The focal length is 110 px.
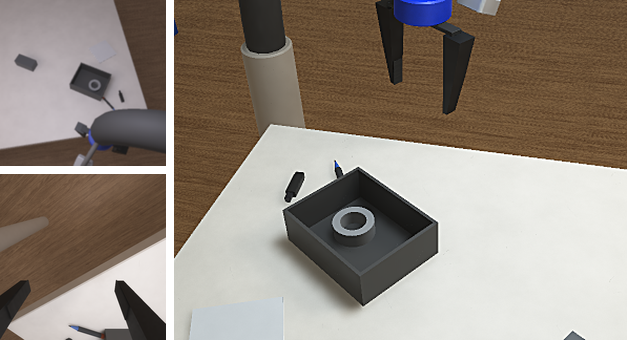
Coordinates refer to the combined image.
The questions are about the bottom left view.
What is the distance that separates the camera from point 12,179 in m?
0.872

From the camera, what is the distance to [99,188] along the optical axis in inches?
34.88

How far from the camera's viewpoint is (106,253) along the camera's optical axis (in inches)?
43.93

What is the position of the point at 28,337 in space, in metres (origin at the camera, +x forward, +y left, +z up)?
(0.268, 0.130, -0.191)

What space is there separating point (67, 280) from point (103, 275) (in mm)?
1120

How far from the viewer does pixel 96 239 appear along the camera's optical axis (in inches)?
41.65

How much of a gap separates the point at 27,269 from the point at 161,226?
53.95 inches

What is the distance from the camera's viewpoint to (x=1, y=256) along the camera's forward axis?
1.155 metres

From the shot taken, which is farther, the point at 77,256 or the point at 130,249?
the point at 77,256

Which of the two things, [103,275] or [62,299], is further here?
[62,299]

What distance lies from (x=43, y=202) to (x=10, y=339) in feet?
6.919

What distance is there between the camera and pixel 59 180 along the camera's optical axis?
86.7 cm

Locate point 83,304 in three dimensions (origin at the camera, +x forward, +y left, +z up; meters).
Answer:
(0.219, -0.001, -0.093)

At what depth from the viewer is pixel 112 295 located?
20.8 centimetres

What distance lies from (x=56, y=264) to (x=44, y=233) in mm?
340

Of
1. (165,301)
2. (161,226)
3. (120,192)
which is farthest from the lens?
(161,226)

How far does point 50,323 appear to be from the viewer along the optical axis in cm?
24.4
